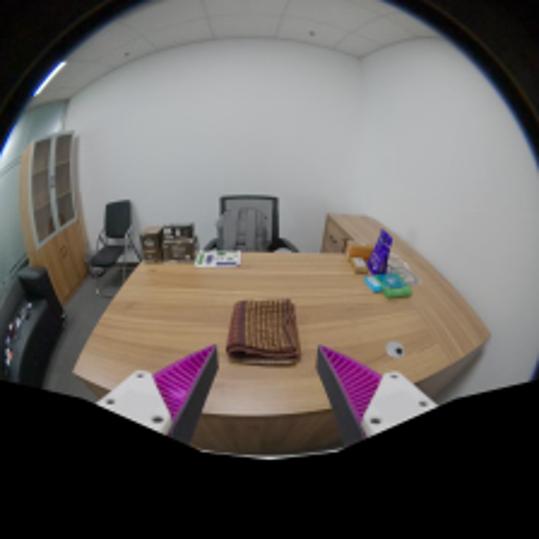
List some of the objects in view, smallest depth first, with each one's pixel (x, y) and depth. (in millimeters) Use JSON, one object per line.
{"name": "folded brown striped cloth", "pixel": [261, 330], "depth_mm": 517}
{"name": "green package", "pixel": [393, 285], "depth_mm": 744}
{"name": "blue small packet", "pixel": [374, 285], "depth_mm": 758}
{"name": "brown cardboard box", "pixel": [150, 241], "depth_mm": 781}
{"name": "brown cardboard box", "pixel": [172, 232], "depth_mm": 784}
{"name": "brown cardboard box", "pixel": [176, 249], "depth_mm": 817}
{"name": "purple snack bag", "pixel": [376, 263], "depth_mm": 838}
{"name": "white printed paper", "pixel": [205, 258], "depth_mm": 898}
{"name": "orange box", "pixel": [362, 251], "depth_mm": 936}
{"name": "gray backpack", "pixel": [246, 227], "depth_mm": 1314}
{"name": "black mesh office chair", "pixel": [246, 222], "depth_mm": 1319}
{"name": "wooden cabinet", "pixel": [335, 237], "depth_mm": 1492}
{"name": "black mesh office chair", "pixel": [114, 241], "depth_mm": 1886}

